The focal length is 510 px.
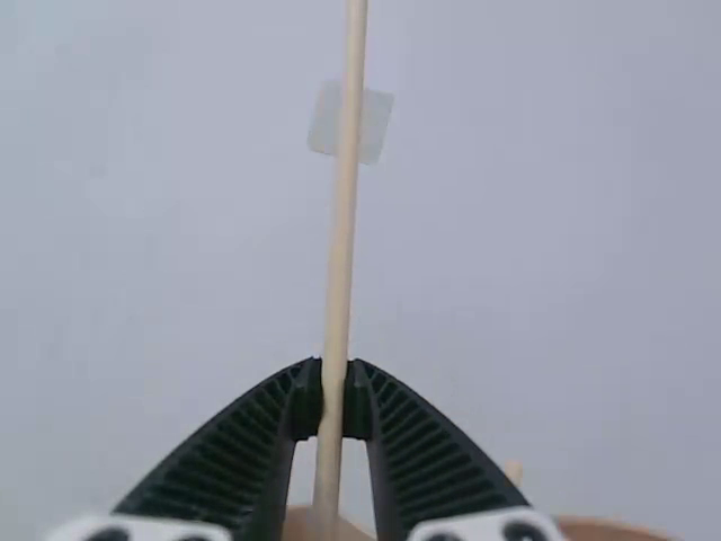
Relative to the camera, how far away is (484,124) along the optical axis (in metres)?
0.356

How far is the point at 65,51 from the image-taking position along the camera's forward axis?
0.347 metres

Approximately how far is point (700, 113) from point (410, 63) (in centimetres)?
20.3

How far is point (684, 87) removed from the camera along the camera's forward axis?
0.354 meters

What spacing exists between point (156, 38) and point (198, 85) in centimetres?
4.1

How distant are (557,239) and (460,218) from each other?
6.9 cm

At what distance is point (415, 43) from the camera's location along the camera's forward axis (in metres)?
0.349

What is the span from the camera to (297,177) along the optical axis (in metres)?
0.356

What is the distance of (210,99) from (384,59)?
0.401 ft

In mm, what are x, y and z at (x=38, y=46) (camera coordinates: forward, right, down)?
(348, -215, -149)

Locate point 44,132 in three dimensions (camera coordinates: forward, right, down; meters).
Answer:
(0.352, -0.213, -0.092)

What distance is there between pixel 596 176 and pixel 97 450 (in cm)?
39.9

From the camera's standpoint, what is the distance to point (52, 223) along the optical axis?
359mm

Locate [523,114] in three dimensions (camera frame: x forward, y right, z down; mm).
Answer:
(356, 116, -106)

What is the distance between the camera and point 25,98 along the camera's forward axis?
0.350m

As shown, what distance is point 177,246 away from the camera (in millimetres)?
362

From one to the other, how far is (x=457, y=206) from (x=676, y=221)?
0.151m

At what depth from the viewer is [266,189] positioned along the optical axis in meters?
0.358
